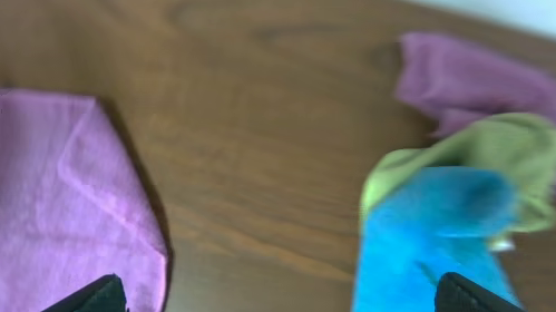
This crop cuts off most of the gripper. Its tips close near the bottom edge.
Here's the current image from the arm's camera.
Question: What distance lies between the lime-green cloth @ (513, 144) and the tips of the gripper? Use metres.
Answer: 0.323

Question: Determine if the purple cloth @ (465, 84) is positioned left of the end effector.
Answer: no

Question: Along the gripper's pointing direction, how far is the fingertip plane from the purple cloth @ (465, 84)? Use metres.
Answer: 0.305

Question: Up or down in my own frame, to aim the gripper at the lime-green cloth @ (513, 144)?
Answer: down

